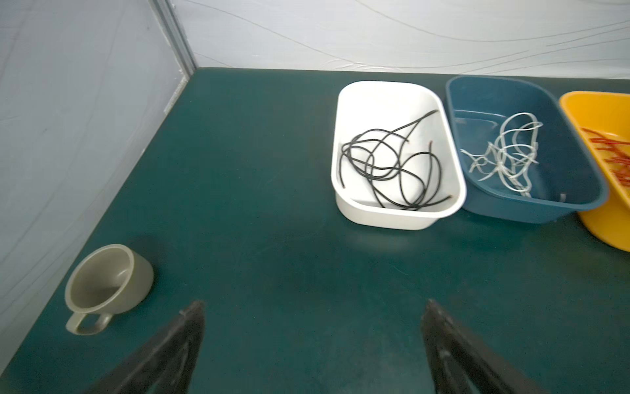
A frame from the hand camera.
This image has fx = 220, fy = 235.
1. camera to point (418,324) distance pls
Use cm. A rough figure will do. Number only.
25
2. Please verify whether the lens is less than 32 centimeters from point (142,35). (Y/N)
N
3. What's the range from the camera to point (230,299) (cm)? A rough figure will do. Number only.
27
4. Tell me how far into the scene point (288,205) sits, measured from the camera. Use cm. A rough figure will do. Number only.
34
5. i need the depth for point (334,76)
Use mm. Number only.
519
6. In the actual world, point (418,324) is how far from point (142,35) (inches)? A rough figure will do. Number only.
26
